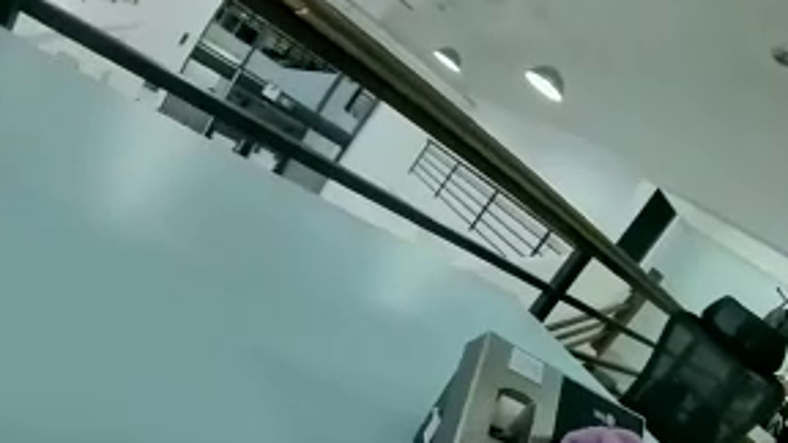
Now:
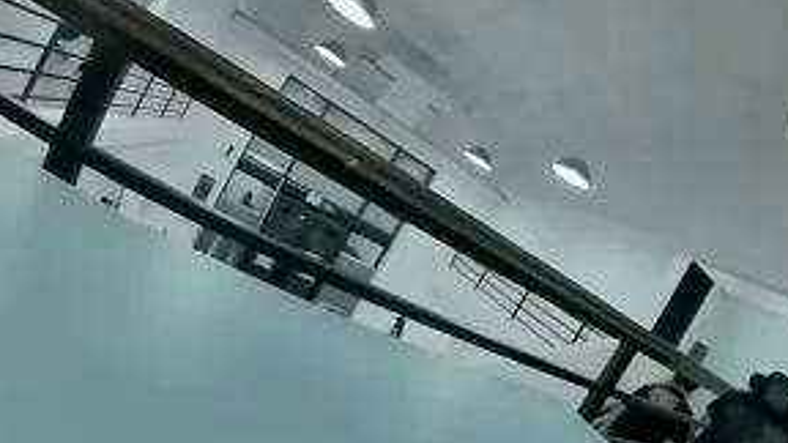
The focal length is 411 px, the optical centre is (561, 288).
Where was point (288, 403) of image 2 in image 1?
[195, 238]
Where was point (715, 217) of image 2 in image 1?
[686, 146]
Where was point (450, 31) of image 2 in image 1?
out of view
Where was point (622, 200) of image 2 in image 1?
[593, 117]
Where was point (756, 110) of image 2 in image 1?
[740, 44]
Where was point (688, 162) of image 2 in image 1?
[665, 86]
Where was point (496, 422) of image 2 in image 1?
[434, 297]
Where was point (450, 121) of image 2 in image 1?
[421, 17]
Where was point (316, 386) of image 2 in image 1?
[231, 230]
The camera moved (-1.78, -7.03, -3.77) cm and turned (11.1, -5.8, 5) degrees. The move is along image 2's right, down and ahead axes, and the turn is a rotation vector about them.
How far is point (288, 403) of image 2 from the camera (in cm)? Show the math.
In image 1: (195, 238)
Lens distortion: too large to triangulate
Estimated depth ≈ 35.1 cm
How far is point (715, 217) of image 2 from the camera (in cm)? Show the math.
In image 1: (686, 146)
Lens distortion: small
Corrected for the turn = (686, 146) rotated by (-11.1, 5.8, -5) degrees = (716, 215)
Parallax in y = 215 - 217 = -2 px, too small to triangulate
Estimated depth ≈ 442.8 cm
